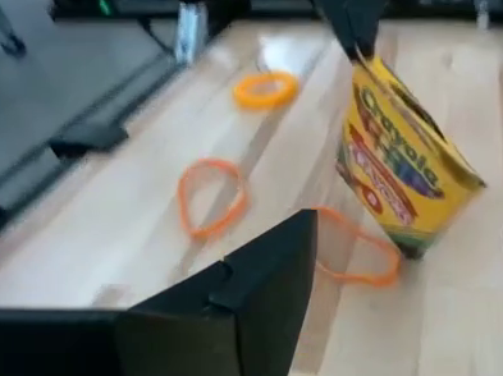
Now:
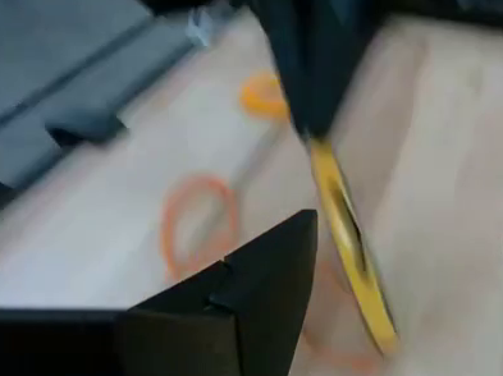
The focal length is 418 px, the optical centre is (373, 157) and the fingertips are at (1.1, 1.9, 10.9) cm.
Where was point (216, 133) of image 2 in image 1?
[217, 128]
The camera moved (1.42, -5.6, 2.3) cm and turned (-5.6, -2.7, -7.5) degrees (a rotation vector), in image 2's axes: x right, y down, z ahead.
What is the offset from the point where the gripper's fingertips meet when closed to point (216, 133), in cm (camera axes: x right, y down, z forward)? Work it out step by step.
In image 1: (217, 128)
Lens distortion: small
With the camera's turn undone = (217, 128) rotated by (5.6, 2.7, 7.5) degrees = (245, 69)
Disparity in y = 69 - 133 = -64 px
Pixels from centre = 69 - 157 = -88 px
Depth = (focal length * move down - pixels from centre * move ahead) / disparity = (418 * (-5.6) - (-88) * 2.3) / (-64) = (-2340.8 - (-202.4)) / (-64) = -2138.4 / (-64) = 33.4 cm
Right of the camera = (x - centre x) * depth / focal length = (216 - 373) * 33.4 / 418 = -12.5 cm
Down from the camera = (y - centre y) * depth / focal length = (133 - 157) * 33.4 / 418 = -1.9 cm
Offset = (right, down, depth) - fingertips = (-12.5, -1.9, 33.4) - (1.1, 1.9, 10.9) = (-13.6, -3.8, 22.5) cm
If I closed now, would that point be between the fingertips? no
